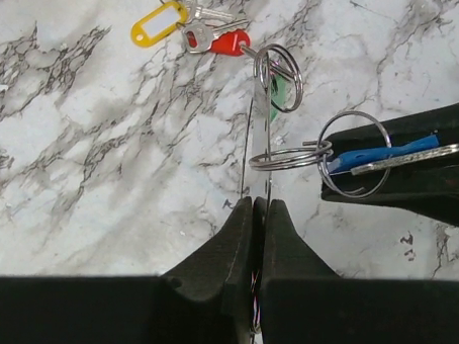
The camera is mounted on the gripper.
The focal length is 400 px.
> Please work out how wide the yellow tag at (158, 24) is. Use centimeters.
2.2 cm.
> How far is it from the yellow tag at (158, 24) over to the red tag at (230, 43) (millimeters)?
59 mm.
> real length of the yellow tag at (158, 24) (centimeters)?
4.8 cm.
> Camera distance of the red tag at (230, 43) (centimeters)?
31.4 cm.
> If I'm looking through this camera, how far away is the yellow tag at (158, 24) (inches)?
12.3 in.
